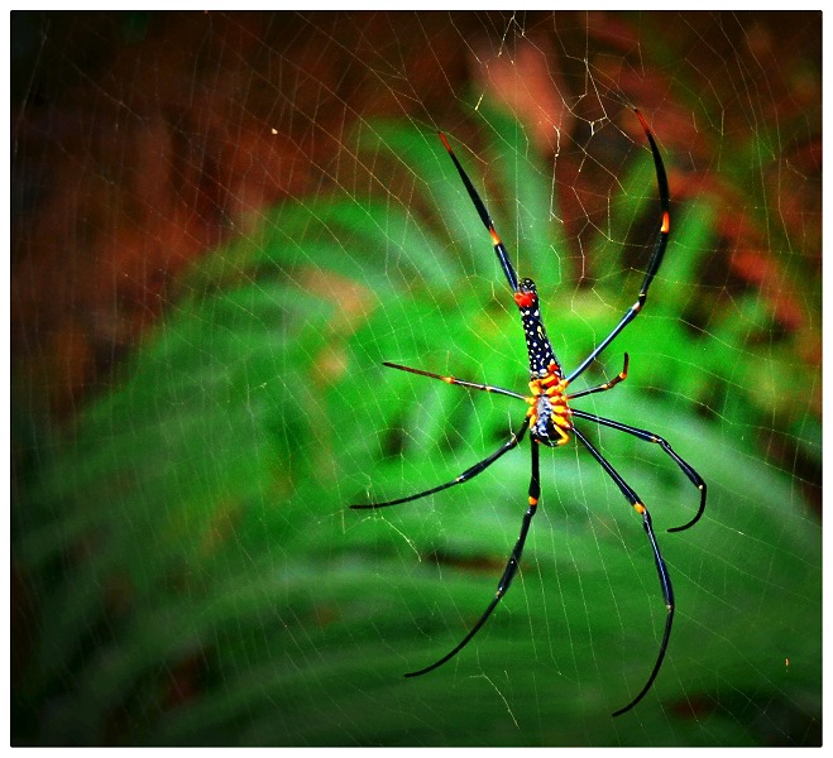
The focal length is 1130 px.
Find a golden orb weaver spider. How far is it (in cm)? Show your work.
Location: (558, 412)
Edge pixels: (613, 715), (638, 114)
Size in pixels = √((638 − 613)² + (715 − 114)²) = 602 px
True size ≈ 14.0 cm
Depth = focal length × true size ÷ size in pixels = 1130 × 14.0 ÷ 602 = 26.3 cm
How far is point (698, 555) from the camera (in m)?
0.292
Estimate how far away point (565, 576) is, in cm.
29.6
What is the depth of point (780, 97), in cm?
27.9
